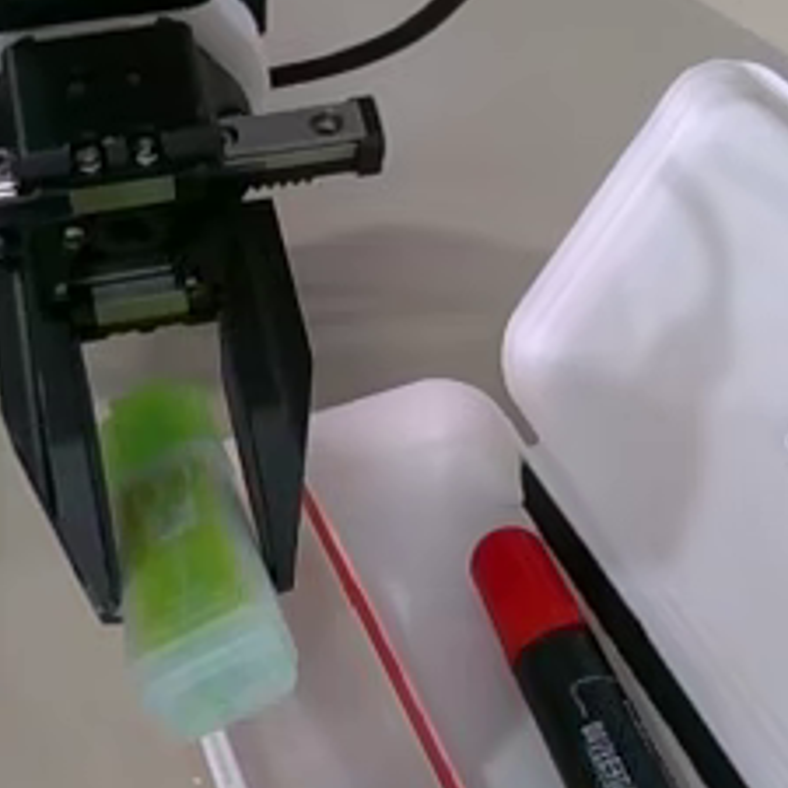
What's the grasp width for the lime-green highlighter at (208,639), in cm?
It's about 2.3 cm across.
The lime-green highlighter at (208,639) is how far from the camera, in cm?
Approximately 22.2 cm.
